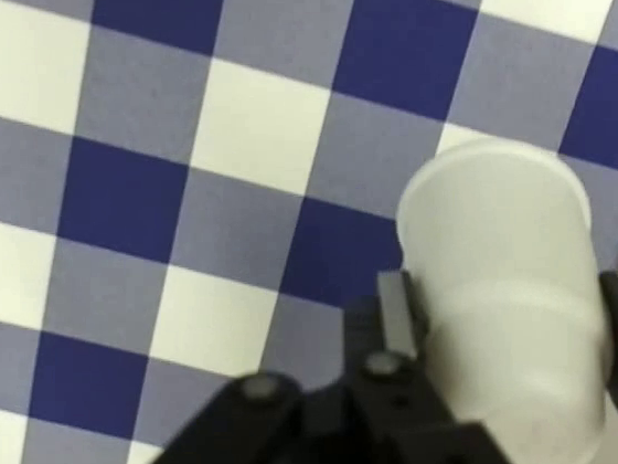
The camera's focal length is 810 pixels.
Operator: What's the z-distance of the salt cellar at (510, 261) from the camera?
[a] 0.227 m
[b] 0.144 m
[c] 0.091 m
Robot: b
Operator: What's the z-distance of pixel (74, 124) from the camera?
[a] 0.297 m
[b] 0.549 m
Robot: a
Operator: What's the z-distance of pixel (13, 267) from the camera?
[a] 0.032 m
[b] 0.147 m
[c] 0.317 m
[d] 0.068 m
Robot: c
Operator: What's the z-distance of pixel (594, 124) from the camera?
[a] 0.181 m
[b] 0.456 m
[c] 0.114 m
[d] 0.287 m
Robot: d
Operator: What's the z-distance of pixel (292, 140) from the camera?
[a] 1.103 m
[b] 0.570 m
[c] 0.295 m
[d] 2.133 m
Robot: c
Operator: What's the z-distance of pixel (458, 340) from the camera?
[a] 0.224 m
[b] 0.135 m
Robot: b
